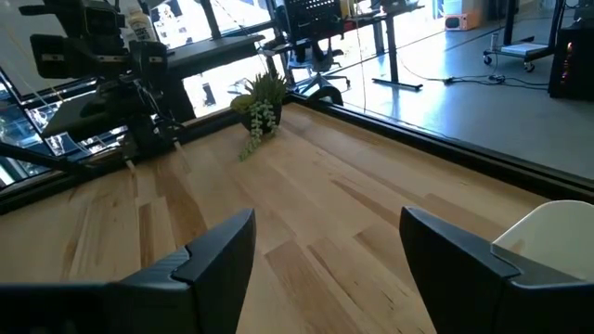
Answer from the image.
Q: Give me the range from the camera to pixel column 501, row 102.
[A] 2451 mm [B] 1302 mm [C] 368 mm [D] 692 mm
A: [A] 2451 mm
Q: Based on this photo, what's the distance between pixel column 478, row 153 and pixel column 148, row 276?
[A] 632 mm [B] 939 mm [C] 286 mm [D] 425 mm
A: [D] 425 mm
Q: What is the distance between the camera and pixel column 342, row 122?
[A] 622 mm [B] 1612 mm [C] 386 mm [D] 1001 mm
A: [A] 622 mm
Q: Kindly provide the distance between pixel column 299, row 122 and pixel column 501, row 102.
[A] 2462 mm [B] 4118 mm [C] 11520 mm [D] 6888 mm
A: [A] 2462 mm
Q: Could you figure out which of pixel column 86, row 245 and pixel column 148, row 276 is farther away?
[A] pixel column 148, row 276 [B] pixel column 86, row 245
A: [B] pixel column 86, row 245
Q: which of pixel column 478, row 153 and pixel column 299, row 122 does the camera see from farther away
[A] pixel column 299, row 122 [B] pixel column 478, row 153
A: [A] pixel column 299, row 122
